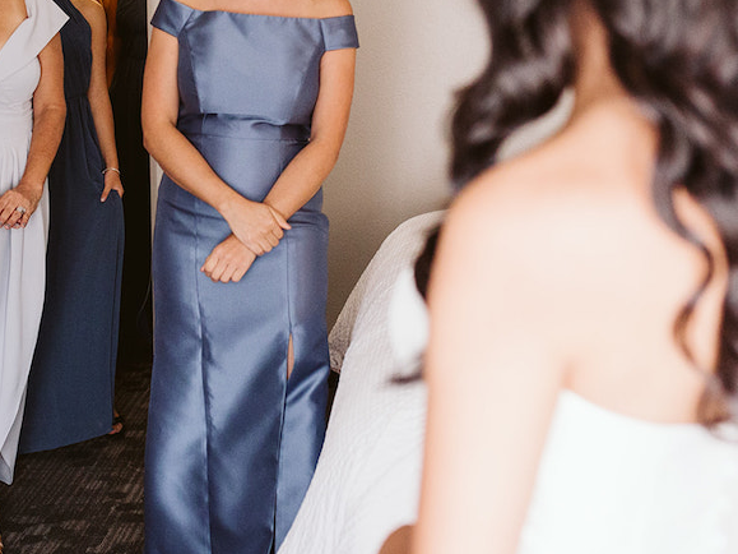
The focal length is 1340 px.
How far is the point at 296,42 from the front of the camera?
110 inches

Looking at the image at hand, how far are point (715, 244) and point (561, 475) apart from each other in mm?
210

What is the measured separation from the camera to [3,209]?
3347 mm

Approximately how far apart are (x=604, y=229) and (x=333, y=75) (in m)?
2.01

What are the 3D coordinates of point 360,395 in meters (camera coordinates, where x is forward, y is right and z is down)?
(2.51, -0.02, 0.22)

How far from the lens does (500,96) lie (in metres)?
0.92

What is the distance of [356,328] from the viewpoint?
10.2ft

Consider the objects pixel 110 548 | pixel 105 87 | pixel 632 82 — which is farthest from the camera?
pixel 105 87

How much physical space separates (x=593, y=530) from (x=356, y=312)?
2.63 meters

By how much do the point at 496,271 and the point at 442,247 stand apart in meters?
0.05

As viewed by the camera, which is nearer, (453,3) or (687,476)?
(687,476)

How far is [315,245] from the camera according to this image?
9.52 ft

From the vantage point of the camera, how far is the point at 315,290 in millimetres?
2913

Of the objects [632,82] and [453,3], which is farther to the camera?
[453,3]

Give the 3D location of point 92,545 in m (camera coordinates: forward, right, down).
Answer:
(3.42, -0.70, 0.67)

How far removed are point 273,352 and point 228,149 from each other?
442 millimetres

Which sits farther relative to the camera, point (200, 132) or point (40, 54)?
point (40, 54)

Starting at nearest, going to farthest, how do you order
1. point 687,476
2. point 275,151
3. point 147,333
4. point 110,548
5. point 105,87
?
point 687,476 < point 275,151 < point 110,548 < point 105,87 < point 147,333

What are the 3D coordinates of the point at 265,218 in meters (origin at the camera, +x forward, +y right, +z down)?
(2.77, -0.21, -0.12)

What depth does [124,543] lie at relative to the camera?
344cm

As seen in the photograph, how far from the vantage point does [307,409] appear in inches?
115

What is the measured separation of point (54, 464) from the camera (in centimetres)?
399

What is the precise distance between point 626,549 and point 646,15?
0.42 meters
